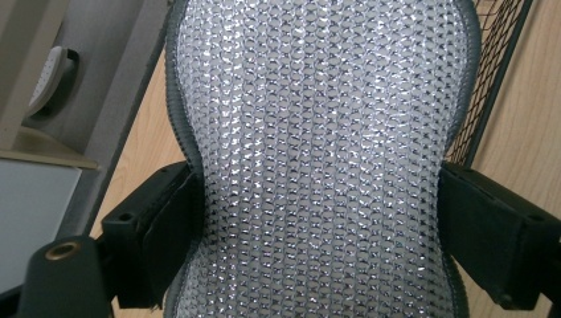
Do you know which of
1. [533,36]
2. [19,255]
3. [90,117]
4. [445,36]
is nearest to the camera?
[445,36]

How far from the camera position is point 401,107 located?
8.0cm

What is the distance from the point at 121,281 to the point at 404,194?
2.98 inches

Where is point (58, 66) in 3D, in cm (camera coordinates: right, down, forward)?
(-114.0, -47.4, 146.3)

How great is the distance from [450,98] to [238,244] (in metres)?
0.073

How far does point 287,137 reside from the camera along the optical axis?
8.1 centimetres

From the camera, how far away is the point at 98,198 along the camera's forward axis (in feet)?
4.261

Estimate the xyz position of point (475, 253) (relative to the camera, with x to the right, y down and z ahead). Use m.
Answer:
(0.051, 0.025, 0.074)

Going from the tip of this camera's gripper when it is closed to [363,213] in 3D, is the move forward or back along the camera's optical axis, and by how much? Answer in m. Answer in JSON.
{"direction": "back", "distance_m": 0.032}

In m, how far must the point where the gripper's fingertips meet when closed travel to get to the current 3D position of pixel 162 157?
0.284

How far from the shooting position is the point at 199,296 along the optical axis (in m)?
0.085

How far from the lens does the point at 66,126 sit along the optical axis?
1451 mm

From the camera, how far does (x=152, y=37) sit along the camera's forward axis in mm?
1273

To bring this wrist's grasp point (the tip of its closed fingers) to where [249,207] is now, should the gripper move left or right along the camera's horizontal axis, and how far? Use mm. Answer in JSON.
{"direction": "left", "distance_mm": 19}

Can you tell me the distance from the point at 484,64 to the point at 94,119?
1.556 m

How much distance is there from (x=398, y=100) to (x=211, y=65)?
0.053 meters

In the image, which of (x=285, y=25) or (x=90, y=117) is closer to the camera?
(x=285, y=25)

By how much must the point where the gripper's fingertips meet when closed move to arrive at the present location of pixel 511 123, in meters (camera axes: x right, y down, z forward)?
(0.160, -0.033, 0.096)

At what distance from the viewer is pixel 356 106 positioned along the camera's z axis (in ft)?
0.264

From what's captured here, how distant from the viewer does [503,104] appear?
213mm

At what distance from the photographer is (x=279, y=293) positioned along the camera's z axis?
0.083 metres

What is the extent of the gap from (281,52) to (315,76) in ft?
0.038

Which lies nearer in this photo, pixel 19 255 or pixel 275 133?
pixel 275 133

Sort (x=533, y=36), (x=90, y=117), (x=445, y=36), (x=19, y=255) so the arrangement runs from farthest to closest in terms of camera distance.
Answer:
(x=90, y=117) > (x=19, y=255) > (x=533, y=36) > (x=445, y=36)

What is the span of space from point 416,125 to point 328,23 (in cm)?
3.7

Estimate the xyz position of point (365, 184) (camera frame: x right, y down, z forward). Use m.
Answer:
(0.024, 0.007, 0.081)

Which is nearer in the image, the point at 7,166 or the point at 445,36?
the point at 445,36
